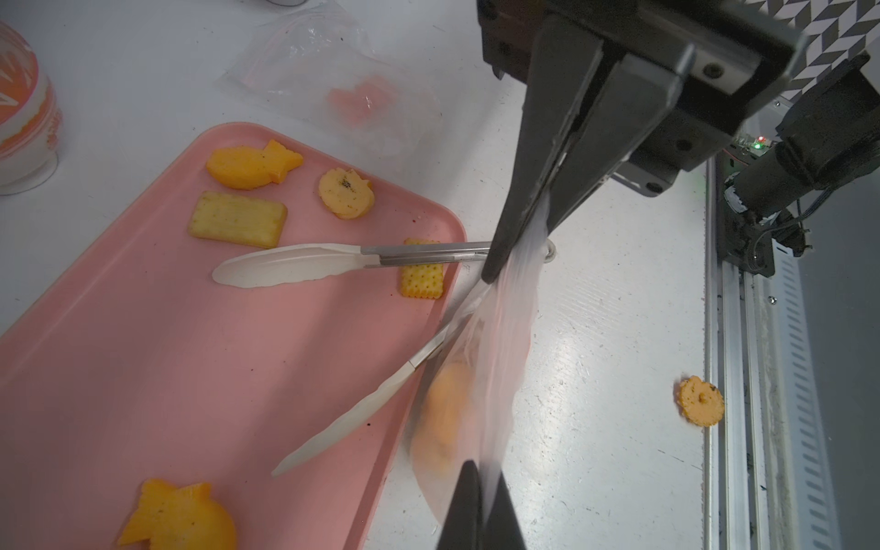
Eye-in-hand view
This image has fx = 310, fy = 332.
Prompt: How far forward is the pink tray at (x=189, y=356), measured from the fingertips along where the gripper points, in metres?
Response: 0.10 metres.

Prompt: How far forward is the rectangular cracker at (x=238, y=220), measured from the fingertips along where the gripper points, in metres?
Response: 0.17 metres.

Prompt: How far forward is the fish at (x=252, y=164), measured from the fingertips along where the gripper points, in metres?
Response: 0.20 metres.

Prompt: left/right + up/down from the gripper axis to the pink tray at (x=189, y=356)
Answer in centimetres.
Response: 18 centimetres left, 3 centimetres down.

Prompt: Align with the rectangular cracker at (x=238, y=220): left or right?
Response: Left.

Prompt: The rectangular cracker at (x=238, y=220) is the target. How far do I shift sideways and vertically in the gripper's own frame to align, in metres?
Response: 0.17 metres left, 0.03 metres up.

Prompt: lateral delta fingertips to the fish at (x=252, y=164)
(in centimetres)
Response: 17 centimetres left.

